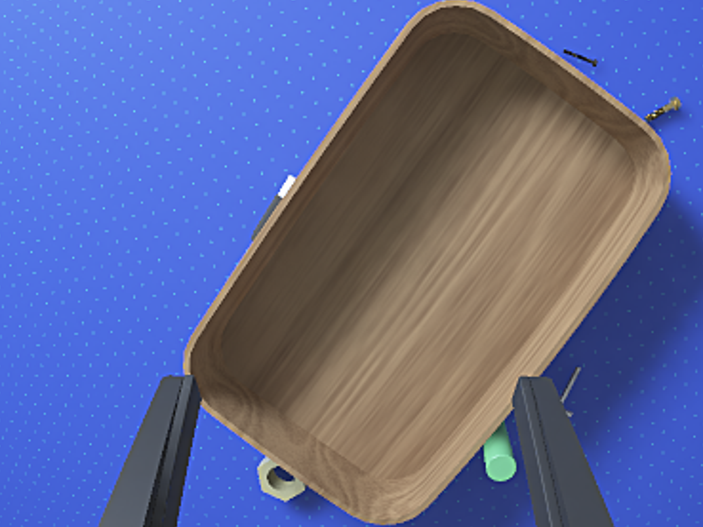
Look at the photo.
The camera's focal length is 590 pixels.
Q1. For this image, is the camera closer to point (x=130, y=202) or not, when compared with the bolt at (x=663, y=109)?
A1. no

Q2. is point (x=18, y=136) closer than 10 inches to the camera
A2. no

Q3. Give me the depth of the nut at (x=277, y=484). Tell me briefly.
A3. The distance between the lens and the nut at (x=277, y=484) is 16.1 inches.

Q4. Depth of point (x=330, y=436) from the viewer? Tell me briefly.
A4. In this image, the depth of point (x=330, y=436) is roughly 15.9 inches.

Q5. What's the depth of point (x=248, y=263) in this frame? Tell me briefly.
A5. Measured from the camera, point (x=248, y=263) is 13.6 inches away.

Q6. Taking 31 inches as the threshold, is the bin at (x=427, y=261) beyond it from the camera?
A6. no

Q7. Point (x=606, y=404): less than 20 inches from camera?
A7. yes

